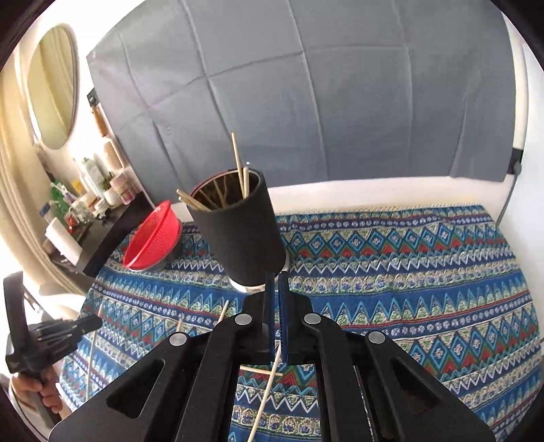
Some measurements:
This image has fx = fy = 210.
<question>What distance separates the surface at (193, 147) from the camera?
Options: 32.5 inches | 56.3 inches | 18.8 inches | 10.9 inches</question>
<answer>18.8 inches</answer>
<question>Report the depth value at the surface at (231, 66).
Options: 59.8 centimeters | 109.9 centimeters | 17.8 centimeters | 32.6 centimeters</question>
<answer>32.6 centimeters</answer>
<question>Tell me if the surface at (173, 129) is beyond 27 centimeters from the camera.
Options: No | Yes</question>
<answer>Yes</answer>
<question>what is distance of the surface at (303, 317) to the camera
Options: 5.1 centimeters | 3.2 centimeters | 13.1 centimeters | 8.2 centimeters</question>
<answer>8.2 centimeters</answer>
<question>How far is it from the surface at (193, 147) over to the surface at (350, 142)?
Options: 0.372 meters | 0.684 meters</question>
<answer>0.372 meters</answer>
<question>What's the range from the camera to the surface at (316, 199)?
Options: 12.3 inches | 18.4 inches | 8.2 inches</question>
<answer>18.4 inches</answer>
